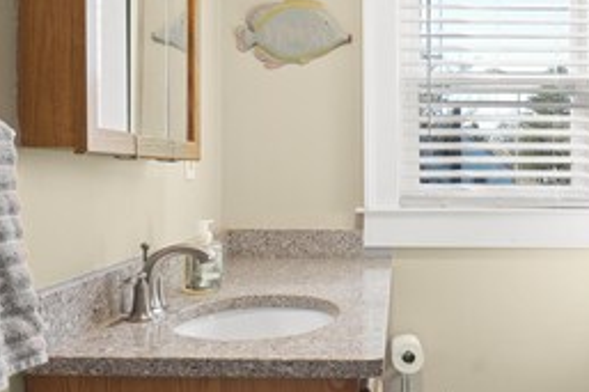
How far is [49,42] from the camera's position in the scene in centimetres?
151

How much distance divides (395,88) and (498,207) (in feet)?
1.82

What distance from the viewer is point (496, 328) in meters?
2.97

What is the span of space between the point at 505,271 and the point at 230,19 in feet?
4.24

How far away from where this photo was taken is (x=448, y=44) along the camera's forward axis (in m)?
3.03

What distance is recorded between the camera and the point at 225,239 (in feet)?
10.1

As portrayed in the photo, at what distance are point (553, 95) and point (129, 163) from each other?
1615mm

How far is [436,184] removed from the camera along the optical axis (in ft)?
10.0

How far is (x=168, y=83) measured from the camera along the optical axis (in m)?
2.18

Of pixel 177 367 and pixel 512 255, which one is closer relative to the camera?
pixel 177 367

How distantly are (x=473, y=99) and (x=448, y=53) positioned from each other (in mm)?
187

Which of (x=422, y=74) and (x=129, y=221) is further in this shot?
(x=422, y=74)

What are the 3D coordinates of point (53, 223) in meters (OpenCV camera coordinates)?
(-0.43, 0.05, 1.64)

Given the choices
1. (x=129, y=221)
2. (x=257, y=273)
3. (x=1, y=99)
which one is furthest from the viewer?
(x=257, y=273)

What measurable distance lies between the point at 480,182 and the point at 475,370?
655mm

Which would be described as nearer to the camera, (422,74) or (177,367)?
(177,367)

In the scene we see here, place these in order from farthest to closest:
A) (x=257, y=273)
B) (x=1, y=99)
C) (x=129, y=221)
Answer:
(x=257, y=273), (x=129, y=221), (x=1, y=99)

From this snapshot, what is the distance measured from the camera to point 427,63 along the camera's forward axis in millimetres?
3041

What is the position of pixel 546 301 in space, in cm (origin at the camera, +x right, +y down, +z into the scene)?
(87, 37, 294)

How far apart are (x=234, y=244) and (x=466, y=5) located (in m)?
1.18

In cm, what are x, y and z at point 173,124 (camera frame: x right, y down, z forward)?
(-30, -18, 223)

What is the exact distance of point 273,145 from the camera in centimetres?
306

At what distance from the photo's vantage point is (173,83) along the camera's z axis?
7.33 feet
